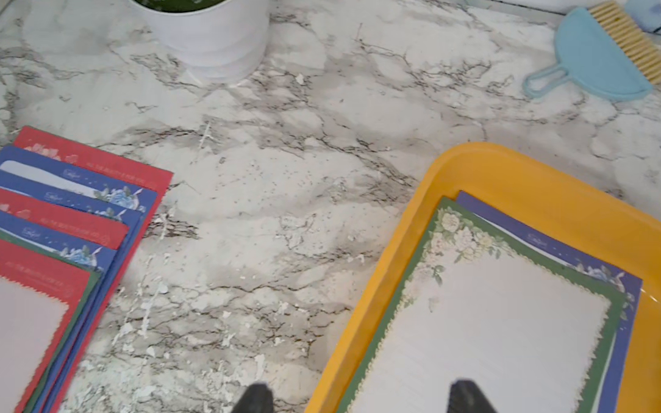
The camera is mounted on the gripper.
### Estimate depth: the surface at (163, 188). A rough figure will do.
16 in.

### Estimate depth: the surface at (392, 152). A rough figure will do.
16 in.

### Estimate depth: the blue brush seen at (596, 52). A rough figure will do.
17 in.

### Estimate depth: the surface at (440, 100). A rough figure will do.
17 in.

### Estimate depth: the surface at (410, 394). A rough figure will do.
13 in.

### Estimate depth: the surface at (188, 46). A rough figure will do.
14 in.

